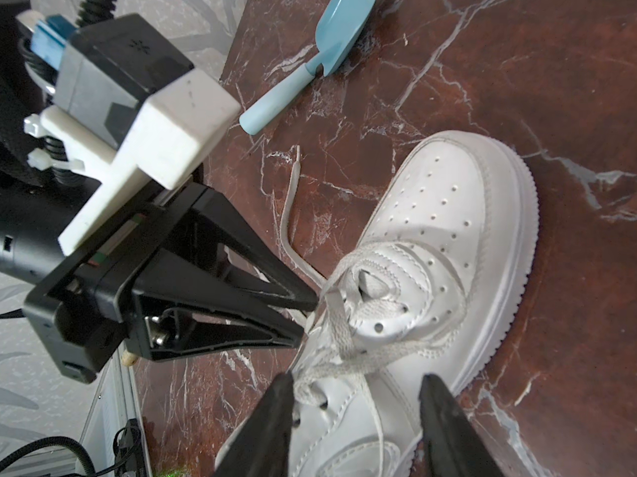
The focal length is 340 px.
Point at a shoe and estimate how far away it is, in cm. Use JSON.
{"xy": [421, 294], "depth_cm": 14.0}
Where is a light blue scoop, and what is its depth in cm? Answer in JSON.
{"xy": [349, 9], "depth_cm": 31.1}
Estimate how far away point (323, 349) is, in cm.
15.4
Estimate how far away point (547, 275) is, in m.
0.168
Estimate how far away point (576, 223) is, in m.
0.164
